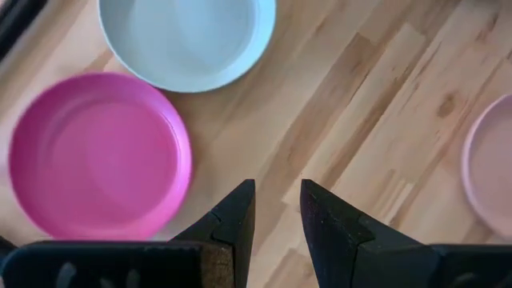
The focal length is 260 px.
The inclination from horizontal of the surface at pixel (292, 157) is 0 degrees.
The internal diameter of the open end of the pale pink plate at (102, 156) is 181 millimetres.
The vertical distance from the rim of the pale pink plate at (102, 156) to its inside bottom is 22 millimetres.
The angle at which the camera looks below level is 87 degrees.
